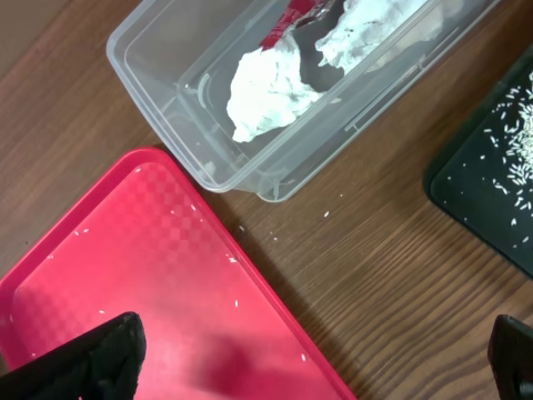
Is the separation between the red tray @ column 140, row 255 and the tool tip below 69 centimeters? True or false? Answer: true
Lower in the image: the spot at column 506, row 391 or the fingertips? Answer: the spot at column 506, row 391
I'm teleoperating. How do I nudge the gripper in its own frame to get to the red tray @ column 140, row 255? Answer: left: 19.5 centimeters, then down: 14.8 centimeters, then forward: 26.0 centimeters
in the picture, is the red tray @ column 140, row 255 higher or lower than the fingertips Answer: higher
